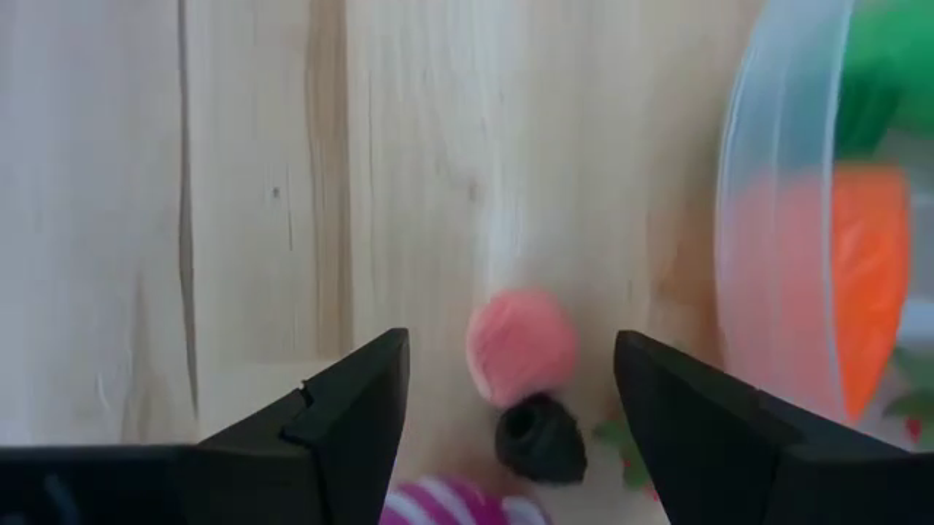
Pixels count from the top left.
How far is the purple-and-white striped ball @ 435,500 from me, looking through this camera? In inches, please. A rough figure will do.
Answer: 4 in
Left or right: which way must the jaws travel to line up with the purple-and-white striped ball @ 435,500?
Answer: left
